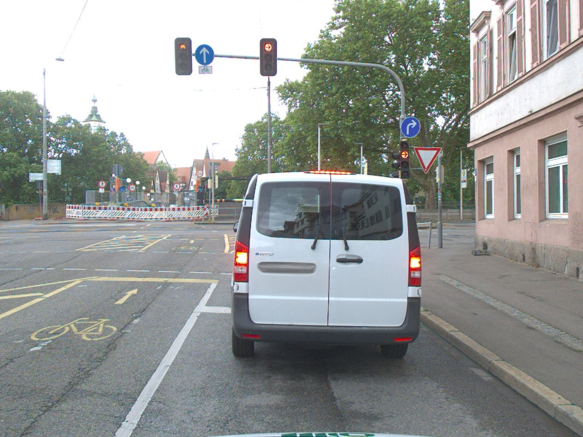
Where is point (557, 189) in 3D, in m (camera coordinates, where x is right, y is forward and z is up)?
(6.32, 13.93, 0.66)

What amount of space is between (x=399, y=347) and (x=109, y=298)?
583 cm

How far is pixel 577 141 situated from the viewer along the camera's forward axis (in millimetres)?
11978

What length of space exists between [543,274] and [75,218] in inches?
1574

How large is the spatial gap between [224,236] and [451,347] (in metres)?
19.5

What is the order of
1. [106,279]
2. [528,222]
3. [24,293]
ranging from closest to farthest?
[24,293] → [106,279] → [528,222]

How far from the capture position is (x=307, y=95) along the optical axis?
148ft

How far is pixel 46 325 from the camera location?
7651 millimetres

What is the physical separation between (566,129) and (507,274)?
3237 mm

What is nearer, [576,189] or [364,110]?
[576,189]

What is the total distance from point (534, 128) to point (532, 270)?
340 cm

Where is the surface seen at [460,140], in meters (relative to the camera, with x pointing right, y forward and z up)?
(14.23, 49.50, 6.29)

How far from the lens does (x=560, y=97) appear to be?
41.9 feet

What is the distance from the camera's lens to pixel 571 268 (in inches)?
486

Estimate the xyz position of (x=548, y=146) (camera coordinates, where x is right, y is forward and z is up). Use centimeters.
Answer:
(613, 1396, 163)

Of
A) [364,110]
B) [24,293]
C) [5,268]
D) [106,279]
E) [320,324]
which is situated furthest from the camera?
[364,110]

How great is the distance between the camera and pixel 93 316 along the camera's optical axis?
8.33 m

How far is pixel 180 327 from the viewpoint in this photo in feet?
25.0

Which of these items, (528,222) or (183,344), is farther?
(528,222)

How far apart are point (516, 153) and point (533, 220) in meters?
2.42

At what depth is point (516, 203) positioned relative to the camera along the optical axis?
16.1m

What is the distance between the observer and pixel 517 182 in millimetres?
16147

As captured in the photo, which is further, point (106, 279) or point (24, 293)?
point (106, 279)
